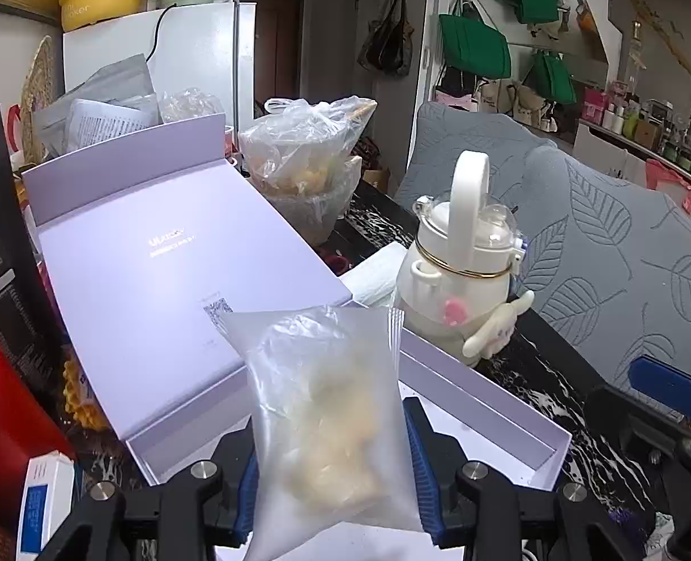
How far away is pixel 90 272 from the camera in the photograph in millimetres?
223

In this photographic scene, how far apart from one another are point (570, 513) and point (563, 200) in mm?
517

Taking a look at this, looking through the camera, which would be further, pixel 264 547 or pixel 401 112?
pixel 401 112

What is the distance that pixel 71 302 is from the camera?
0.203 metres

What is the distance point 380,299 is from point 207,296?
19.0 centimetres

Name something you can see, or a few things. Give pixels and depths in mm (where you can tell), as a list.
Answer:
- clear plastic bag [325,429]
- hinged lid [178,293]: 245 mm
- small white-and-blue carton [42,508]

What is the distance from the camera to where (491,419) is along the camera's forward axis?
0.244 meters

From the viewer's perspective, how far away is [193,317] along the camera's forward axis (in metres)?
0.237

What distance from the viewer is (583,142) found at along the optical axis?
4.233 feet

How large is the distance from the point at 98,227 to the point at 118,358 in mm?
131

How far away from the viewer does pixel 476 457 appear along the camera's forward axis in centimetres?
23.8

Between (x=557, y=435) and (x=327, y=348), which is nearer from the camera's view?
(x=327, y=348)

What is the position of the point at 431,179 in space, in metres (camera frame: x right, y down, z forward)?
(0.228, -0.269, 0.874)

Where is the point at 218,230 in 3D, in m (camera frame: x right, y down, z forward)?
(-0.113, -0.047, 0.296)

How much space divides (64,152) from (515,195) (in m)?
0.689

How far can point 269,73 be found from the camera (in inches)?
125.60

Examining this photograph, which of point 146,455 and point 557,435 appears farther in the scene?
point 557,435

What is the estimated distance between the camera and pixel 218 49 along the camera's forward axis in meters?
0.703
